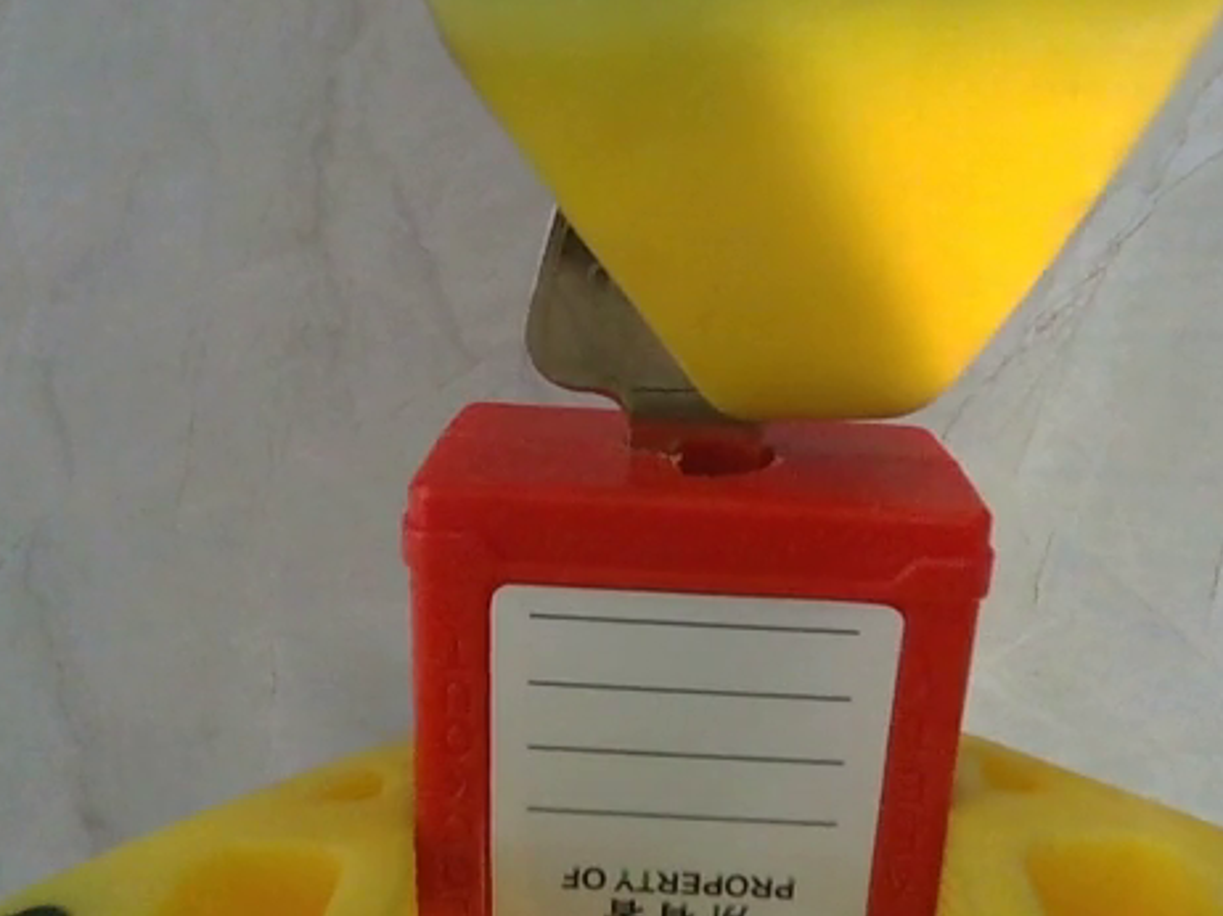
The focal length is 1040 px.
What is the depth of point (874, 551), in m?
0.07
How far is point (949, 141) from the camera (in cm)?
4.9
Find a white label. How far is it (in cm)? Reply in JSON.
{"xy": [692, 742], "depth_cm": 6.8}
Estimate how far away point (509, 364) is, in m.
0.30
